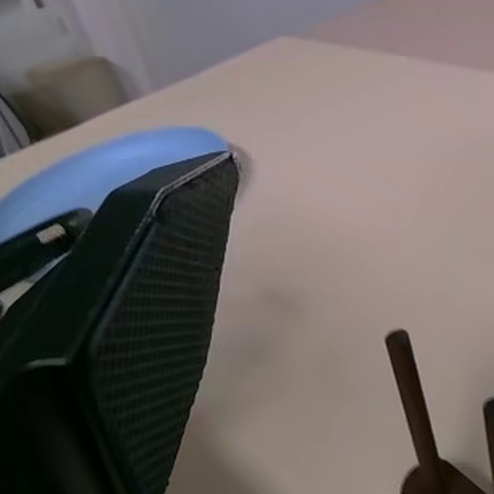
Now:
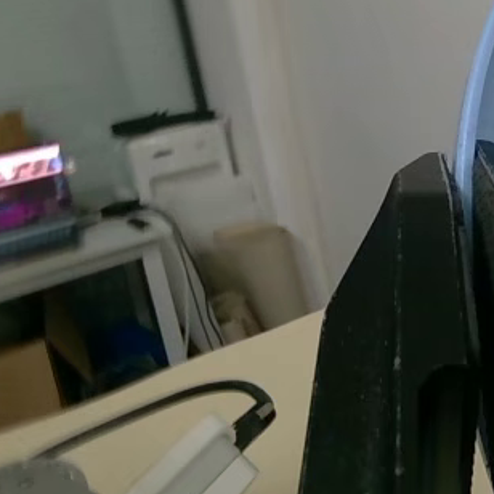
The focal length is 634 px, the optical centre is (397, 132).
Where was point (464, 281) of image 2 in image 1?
on the gripper
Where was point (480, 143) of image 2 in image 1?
on the gripper
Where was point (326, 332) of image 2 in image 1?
on the gripper
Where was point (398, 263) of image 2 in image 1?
on the gripper
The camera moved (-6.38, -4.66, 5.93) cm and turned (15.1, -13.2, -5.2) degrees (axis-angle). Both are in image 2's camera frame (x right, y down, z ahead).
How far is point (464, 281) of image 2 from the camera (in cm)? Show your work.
In image 1: it moves with the camera, so can't triangulate
Depth ≈ 6.6 cm
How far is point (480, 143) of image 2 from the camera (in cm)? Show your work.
In image 1: it moves with the camera, so can't triangulate
Depth ≈ 9.0 cm
